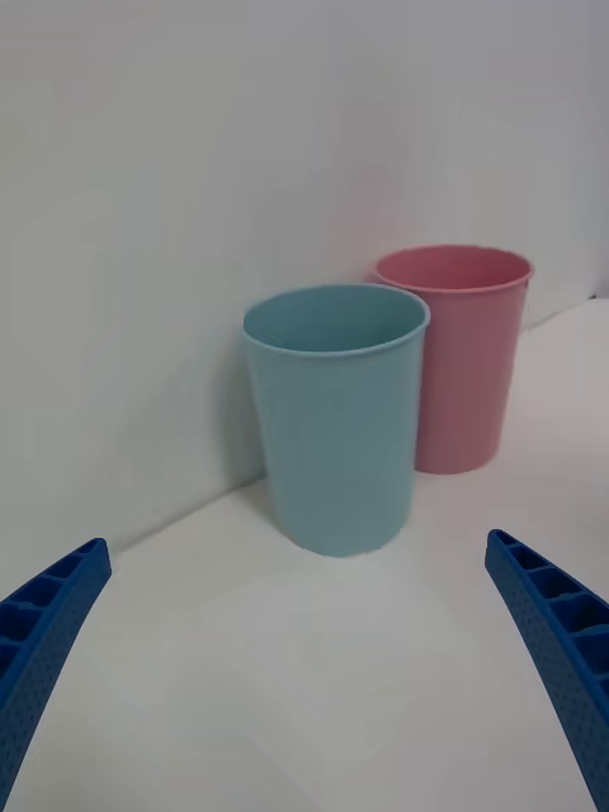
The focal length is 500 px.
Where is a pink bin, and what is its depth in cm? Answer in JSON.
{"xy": [464, 357], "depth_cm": 49.7}
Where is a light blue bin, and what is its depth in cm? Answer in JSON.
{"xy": [336, 418], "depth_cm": 39.8}
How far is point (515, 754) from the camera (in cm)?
32.7
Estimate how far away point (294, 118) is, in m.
0.46
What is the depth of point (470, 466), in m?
0.57
